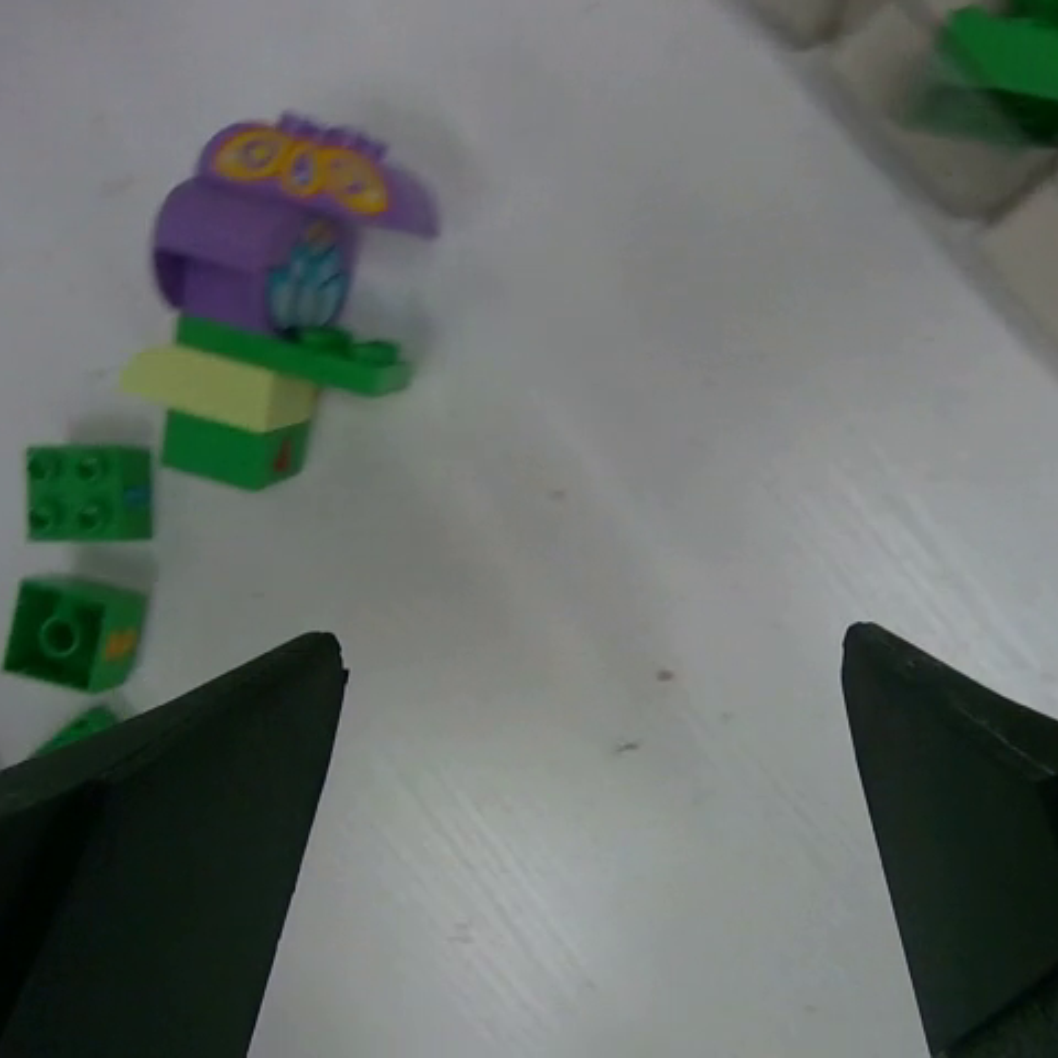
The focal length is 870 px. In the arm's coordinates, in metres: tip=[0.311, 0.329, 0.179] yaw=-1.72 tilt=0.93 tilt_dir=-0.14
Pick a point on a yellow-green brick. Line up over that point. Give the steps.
Yellow-green brick: pixel (221, 380)
Going straight down, the gripper lands at: (612, 618)
Gap right in the image: about -0.114 m
Gap up in the image: about 0.072 m
Image right, in the arm's axes = (cos(yaw), sin(yaw)) = (cos(-1.72), sin(-1.72)) = (-0.149, -0.989)
Image up, in the arm's axes = (-sin(yaw), cos(yaw)) = (0.989, -0.149)
Move = gap right * image right + gap up * image up = -0.114 * (-0.149, -0.989) + 0.072 * (0.989, -0.149) = (0.088, 0.102) m
Target = tip + move = (0.311, 0.329) + (0.088, 0.102) = (0.399, 0.431) m
Distance to move = sqrt(0.088^2 + 0.102^2) = 0.135 m
Lined up to begin with (within 0.02 m)? 0.135 >= 0.02, so no
